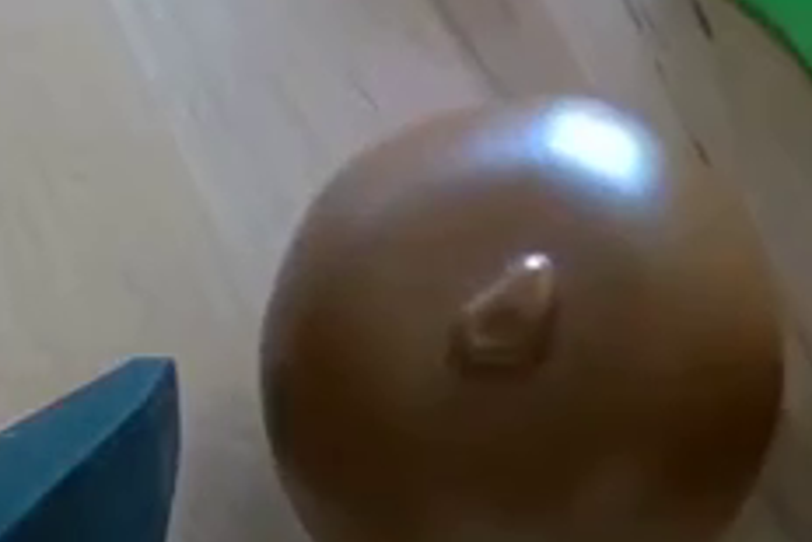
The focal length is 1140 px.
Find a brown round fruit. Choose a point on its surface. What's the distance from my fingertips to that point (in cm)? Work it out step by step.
Where the fingertips would meet: pixel (532, 391), depth ≈ 10.9 cm
Brown round fruit: pixel (519, 340), depth ≈ 8.4 cm
Ahead = object depth - fingertip depth = 8.4 - 10.9 = -2.5 cm
Right of the fingertips ≈ -0.3 cm
Down from the fingertips ≈ -0.8 cm
Distance = sqrt(ahead^2 + right^2 + down^2) = sqrt((-2.5)^2 + (-0.3)^2 + (-0.8)^2) = 2.6 cm
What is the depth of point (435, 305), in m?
0.088
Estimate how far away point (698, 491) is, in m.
0.090
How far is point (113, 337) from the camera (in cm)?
12.0
